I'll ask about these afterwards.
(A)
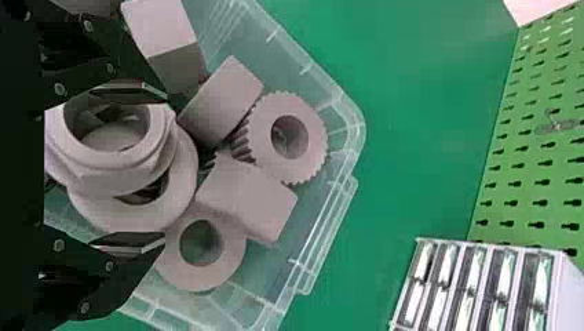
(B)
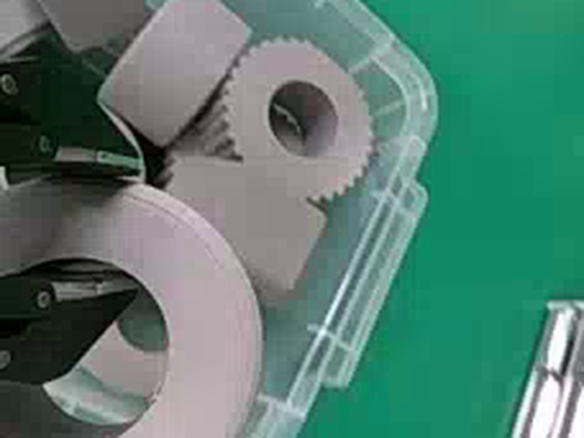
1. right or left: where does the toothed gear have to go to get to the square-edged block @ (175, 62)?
Left
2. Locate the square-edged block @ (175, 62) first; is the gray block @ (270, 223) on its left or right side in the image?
Right
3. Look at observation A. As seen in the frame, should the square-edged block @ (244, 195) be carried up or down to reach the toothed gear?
Up
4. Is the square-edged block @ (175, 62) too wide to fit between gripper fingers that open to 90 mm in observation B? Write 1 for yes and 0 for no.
0
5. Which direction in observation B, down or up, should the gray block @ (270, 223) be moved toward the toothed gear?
Up
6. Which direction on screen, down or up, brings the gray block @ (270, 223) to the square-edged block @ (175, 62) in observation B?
Up
